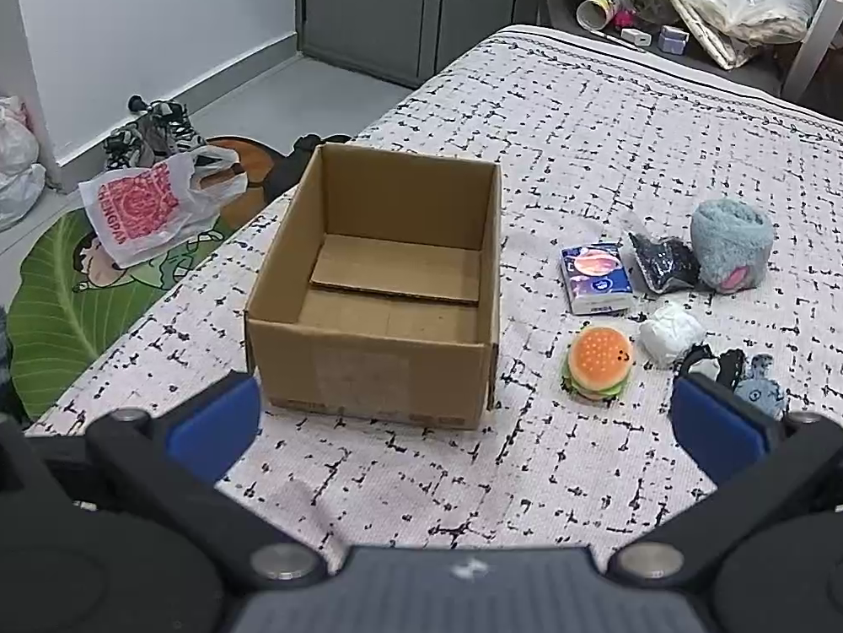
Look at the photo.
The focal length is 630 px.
Operator: From the camera's view, is the claim 'the blue fluffy plush at (732, 244) is not right of the burger plush at (596, 360)' mistaken?
Robot: Yes.
Operator: If the tissue pack rolls and bumps the blue fluffy plush at (732, 244), does the blue fluffy plush at (732, 244) get pushed right or left as the camera sees it?
Robot: Right.
Operator: To carry the small blue-black plush at (749, 377) over to the tissue pack, should the arm head toward the left side of the frame?
Robot: Yes.
